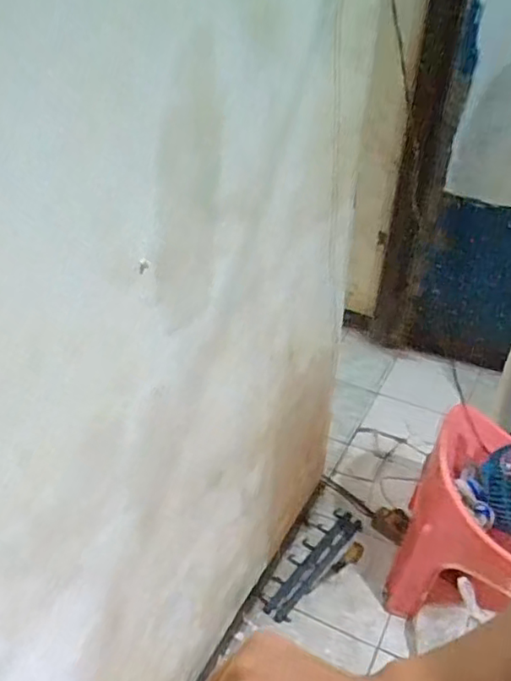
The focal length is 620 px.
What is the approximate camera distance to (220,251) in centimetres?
94.9

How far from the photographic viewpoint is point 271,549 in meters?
1.384

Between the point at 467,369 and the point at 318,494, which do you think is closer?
the point at 318,494

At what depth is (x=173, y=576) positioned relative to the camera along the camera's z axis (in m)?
1.096

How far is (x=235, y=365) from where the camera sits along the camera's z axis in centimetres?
111.8

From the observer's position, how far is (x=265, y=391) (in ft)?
4.048

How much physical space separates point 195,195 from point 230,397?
389mm

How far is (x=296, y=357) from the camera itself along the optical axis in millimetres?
1315

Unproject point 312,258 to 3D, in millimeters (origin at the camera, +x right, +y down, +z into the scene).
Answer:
(124, -180, 1354)

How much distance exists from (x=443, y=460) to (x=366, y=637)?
485 millimetres

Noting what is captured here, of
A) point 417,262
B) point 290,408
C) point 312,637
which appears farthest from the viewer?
point 417,262

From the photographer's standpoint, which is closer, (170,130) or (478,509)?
(170,130)

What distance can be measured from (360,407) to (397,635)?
83.3 cm

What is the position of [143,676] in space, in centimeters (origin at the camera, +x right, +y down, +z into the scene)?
(-19.2, 57.3, 105.5)

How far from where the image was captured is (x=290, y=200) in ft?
3.894

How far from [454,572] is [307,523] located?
1.491 ft

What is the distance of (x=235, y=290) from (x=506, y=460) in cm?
82.9

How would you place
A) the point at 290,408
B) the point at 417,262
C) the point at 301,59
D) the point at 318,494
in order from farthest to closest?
1. the point at 417,262
2. the point at 318,494
3. the point at 290,408
4. the point at 301,59

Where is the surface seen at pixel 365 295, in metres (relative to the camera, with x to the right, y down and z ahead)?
(0.466, -0.192, 2.622)

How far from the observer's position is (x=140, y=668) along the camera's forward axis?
1.050 meters

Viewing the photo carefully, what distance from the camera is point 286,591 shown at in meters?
1.578

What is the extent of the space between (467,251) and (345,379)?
2.067ft

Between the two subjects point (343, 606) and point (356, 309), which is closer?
point (343, 606)
